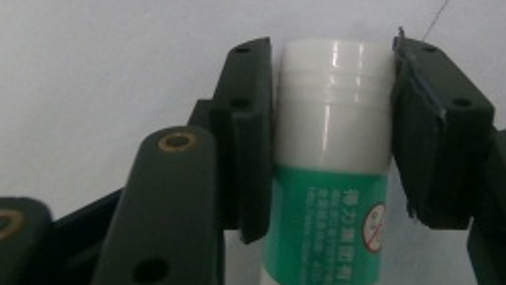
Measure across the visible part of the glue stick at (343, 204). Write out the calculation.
Real span ≈ 2.1 cm
Endpoints: (273, 198), (384, 208)
Span in the image = √((384 - 273)² + (208 - 198)²) = 111 px
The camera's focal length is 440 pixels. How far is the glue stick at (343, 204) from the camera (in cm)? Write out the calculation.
Depth = focal length · real span / span in the image = 440 · 2.1 / 111 = 8.3 cm
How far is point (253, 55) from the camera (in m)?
0.092
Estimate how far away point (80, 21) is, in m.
0.114
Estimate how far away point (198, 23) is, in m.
0.112
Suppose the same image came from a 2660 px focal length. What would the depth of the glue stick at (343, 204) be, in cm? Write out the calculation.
Depth = focal length · real span / span in the image = 2660 · 2.1 / 111 = 50.3 cm
